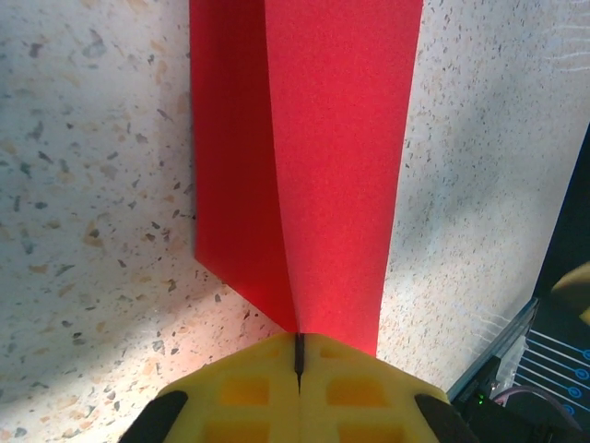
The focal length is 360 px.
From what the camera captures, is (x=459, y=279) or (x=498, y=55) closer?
(x=498, y=55)

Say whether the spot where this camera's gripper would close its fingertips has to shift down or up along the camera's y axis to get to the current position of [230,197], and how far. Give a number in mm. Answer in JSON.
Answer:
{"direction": "up", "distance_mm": 40}

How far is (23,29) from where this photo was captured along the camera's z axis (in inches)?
2.43

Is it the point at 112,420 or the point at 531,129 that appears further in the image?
the point at 531,129

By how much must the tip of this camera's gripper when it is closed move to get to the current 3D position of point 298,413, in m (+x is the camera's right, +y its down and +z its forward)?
(-0.001, -0.004, -0.036)

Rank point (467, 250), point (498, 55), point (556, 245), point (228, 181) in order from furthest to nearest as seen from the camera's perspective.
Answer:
point (556, 245) → point (467, 250) → point (498, 55) → point (228, 181)

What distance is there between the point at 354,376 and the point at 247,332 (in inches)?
2.43

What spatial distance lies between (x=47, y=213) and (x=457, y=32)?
0.589ft

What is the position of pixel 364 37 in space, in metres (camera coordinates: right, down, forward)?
(0.022, -0.059, 0.114)

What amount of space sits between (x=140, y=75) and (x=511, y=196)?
12.58 inches

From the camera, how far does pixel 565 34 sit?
28.7cm

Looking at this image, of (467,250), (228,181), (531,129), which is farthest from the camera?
(531,129)

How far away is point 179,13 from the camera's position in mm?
79

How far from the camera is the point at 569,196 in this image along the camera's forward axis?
1.850ft

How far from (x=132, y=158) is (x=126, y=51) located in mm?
22

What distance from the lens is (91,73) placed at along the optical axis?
7.0 cm

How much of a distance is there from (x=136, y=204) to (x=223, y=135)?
0.026 m

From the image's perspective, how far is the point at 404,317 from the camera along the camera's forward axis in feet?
0.711

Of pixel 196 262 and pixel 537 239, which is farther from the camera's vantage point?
pixel 537 239

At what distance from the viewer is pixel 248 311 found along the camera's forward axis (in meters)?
0.121

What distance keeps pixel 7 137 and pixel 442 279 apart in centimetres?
24.2

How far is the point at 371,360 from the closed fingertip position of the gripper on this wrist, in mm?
25

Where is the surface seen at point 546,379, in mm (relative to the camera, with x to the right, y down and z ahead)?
(436, 275, 615)

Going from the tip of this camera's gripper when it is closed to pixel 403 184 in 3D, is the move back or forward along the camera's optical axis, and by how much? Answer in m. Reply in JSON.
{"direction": "forward", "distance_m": 0.077}

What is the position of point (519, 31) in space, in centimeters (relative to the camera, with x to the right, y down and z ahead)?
(13.8, -11.6, 21.8)

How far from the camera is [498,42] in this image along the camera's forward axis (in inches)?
7.91

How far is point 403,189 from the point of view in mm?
171
